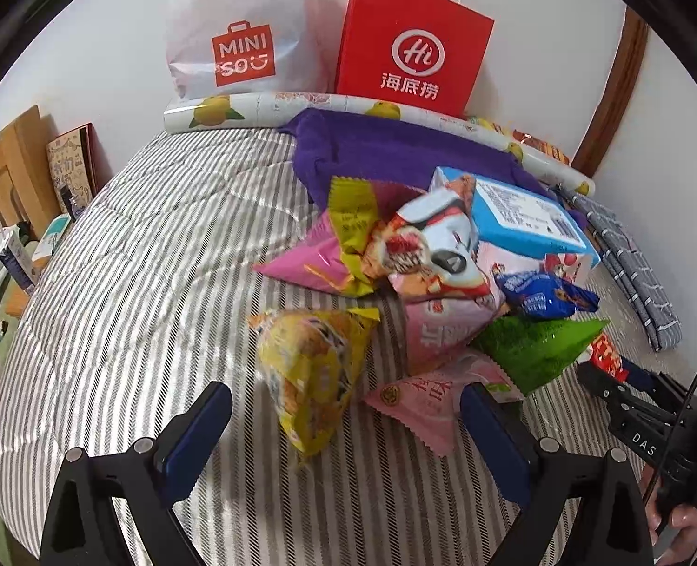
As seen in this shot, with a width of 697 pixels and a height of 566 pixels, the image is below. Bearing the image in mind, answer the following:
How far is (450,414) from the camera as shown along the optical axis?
0.123 m

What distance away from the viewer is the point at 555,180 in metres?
0.453

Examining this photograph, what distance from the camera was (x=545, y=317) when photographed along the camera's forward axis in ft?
0.418

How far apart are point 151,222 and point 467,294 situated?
0.834ft

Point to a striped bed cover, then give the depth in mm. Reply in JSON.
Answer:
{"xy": [142, 270], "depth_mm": 173}

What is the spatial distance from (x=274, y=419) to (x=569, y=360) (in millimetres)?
163

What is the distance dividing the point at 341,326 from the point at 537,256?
0.162 meters

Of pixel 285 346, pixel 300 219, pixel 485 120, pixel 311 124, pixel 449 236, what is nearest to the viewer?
pixel 285 346

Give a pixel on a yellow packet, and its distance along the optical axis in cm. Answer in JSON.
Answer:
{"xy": [310, 377], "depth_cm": 9.6}

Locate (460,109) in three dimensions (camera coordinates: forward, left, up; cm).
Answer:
(41.1, -19.6, 31.1)

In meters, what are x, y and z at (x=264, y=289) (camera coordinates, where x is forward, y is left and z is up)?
(0.180, 0.054, -0.004)

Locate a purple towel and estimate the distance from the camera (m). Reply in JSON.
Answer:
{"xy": [389, 154], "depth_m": 0.349}

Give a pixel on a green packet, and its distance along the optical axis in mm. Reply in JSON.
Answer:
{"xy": [538, 349], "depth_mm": 126}

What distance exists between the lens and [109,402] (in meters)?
0.109

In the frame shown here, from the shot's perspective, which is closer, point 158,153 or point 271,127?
point 158,153

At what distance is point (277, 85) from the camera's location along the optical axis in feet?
1.110

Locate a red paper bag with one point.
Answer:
(412, 52)

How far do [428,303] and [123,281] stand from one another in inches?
8.14

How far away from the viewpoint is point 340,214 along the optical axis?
0.121 metres

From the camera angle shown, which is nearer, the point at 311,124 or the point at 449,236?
the point at 449,236

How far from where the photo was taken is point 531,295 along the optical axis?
0.134 metres

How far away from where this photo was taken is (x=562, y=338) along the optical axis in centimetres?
12.2

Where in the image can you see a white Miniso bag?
[240,47]
